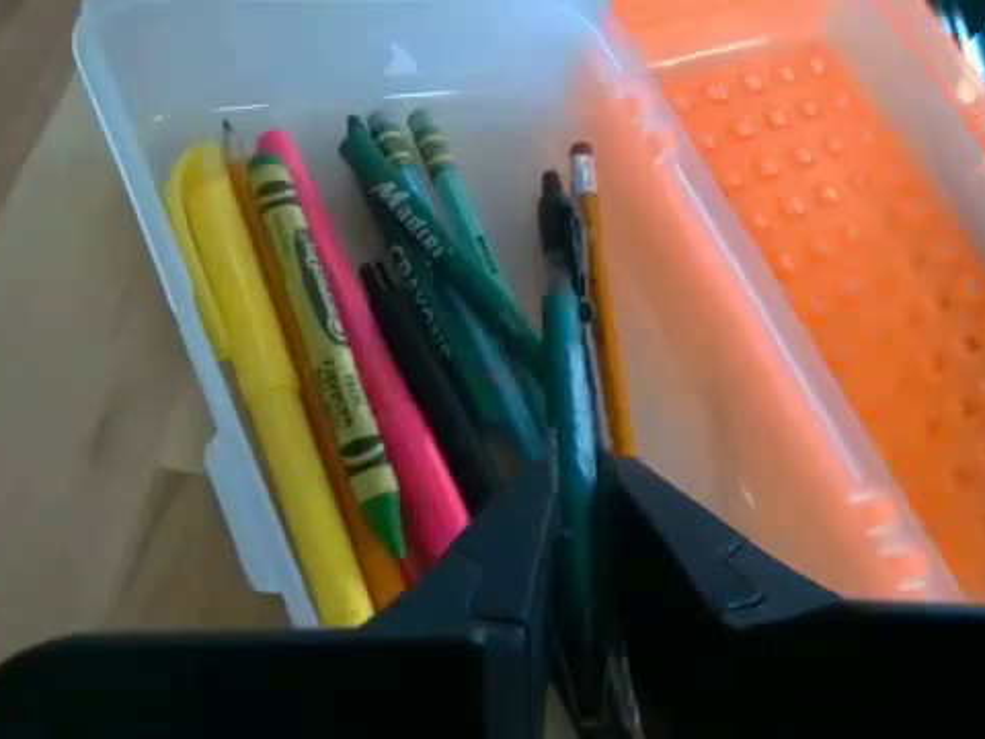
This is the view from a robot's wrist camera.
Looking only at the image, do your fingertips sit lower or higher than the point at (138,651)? Higher.
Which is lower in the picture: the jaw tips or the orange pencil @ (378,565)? The orange pencil @ (378,565).
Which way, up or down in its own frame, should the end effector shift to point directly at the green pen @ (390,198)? Up.
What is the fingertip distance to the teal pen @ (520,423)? 4 centimeters.
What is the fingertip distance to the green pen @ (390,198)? 9 centimeters.
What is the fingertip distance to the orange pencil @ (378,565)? 5 centimeters.
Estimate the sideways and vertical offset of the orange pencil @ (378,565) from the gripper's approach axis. Left 4 centimeters, down 3 centimeters.
